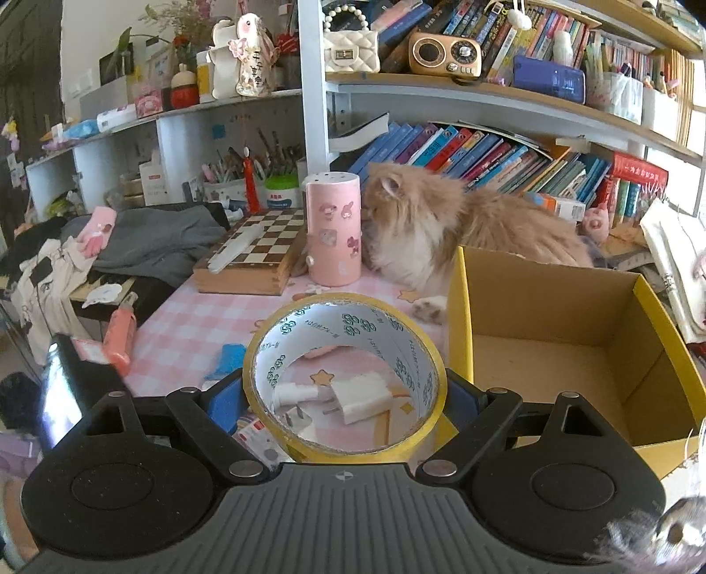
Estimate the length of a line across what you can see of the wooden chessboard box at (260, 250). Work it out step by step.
Actual span ~ 15.6 cm
Opposite edges: (211, 249), (301, 252)
Span in the image = sqrt((301 - 211)**2 + (252 - 249)**2) = 90 px
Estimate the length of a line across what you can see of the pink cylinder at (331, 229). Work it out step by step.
Actual span ~ 7.6 cm
Opposite edges: (308, 230), (360, 228)
Span in the image = sqrt((360 - 308)**2 + (230 - 228)**2) = 52 px
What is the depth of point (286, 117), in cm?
79.7
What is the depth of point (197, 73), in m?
0.575
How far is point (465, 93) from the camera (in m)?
0.548
